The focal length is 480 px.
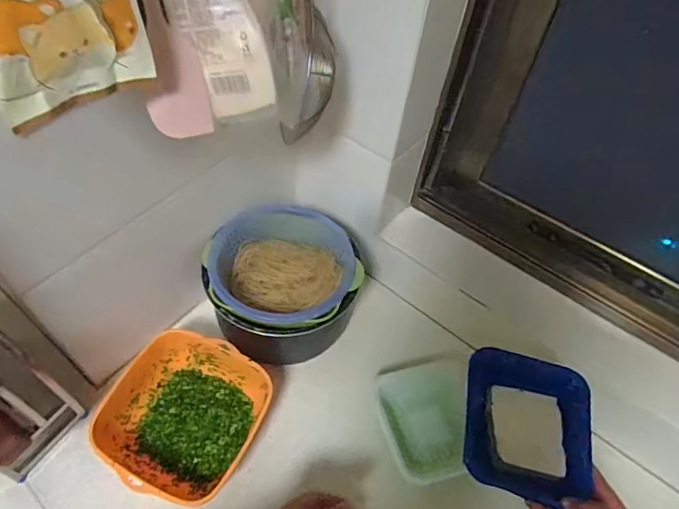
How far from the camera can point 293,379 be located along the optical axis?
0.719m

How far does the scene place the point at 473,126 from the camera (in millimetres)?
754

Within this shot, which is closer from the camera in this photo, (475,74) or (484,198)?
(475,74)

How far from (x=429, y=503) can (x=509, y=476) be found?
18.0cm

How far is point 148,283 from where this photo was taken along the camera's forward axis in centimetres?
69.2

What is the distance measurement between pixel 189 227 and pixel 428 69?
39.6 cm

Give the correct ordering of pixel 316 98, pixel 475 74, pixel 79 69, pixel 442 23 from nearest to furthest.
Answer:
pixel 79 69 → pixel 316 98 → pixel 442 23 → pixel 475 74

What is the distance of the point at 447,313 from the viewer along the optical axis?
2.710ft

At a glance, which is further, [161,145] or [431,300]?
[431,300]

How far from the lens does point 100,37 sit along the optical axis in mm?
293

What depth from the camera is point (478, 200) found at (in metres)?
0.822

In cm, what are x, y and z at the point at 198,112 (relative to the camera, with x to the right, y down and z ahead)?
(-12.0, -11.9, 39.1)

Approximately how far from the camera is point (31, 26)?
25.8 cm

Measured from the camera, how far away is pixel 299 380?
718 mm

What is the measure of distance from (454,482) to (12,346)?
22.65 inches

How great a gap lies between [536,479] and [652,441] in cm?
34.4

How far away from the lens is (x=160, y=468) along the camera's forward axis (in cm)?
62.3

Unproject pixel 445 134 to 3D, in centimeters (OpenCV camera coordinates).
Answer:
(16.2, -18.7, 77.6)

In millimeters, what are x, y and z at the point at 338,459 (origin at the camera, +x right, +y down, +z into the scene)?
(-4, 289, 666)

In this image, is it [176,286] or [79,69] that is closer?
[79,69]

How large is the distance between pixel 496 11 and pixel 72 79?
0.541 m

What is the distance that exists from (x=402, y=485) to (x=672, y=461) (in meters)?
0.384

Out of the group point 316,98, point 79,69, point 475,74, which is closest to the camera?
point 79,69
